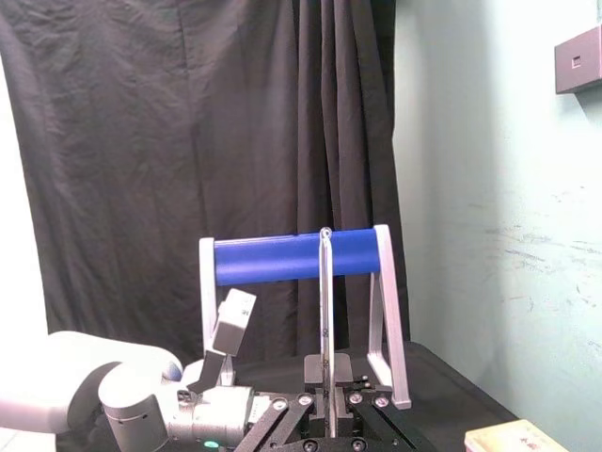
### How far does the camera sit from the surface at (345, 257)? A rough figure will do. Spell it out.
five hundred eighty-two millimetres

### How far does the camera sit from the surface at (565, 155)? A rough figure will do. Spell it out.
seven hundred three millimetres

### How far does the camera sit from the surface at (38, 142)? A rough figure will do. Spell it out.
one thousand three hundred forty-three millimetres

### How far does the camera sit from the surface at (377, 203)? A rough figure will do. Spell it out.
nine hundred twenty-seven millimetres

### How far does the camera sit from the surface at (265, 200)? A rough figure will do. Spell it out.
one thousand two hundred twenty-one millimetres

### How far does the camera sit from the surface at (460, 216)? A rough figure will do. Spell it out.
one thousand fifty-three millimetres

### Find the depth of the surface at (130, 433). A rough figure will do. Spell it out.
three hundred sixty millimetres

